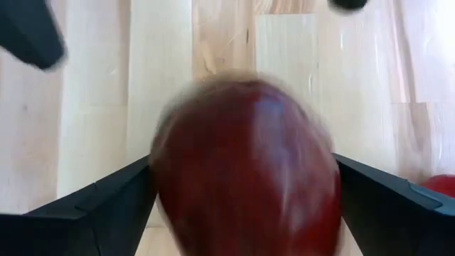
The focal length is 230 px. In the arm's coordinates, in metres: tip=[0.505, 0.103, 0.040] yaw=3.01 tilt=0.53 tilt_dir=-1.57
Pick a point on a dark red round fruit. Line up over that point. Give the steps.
Dark red round fruit: at (244, 163)
Spot straight below the gripper: (249, 167)
Gap right in the image: about -0.002 m
Gap up in the image: about 0.002 m
Image right, in the arm's axes = (cos(yaw), sin(yaw)) = (cos(3.01), sin(3.01)) = (-0.991, 0.131)
Image up, in the arm's axes = (-sin(yaw), cos(yaw)) = (-0.131, -0.991)
Move = gap right * image right + gap up * image up = -0.002 * (-0.991, 0.131) + 0.002 * (-0.131, -0.991) = (0.002, -0.002) m
Goal = tip + move = (0.505, 0.103) + (0.002, -0.002) = (0.507, 0.101) m
Length of the move = sqrt(0.002^2 + (-0.002)^2) = 0.003 m
Lined up to begin with (within 0.02 m)? 0.003 < 0.02, so yes
